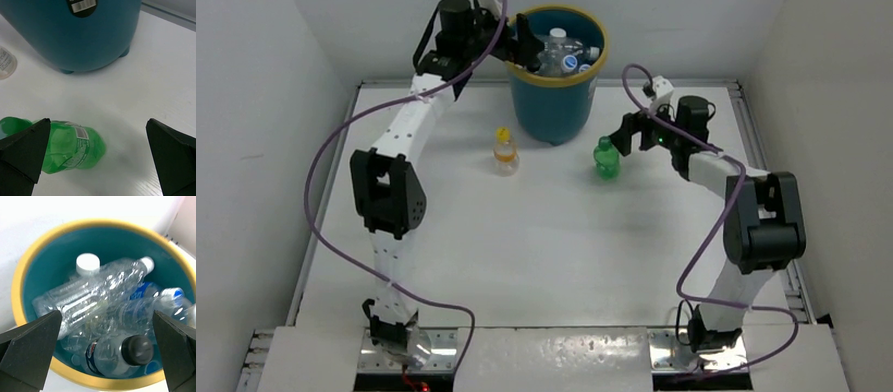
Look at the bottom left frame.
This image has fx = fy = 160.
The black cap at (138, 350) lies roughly 1.9 in from the fingertips.
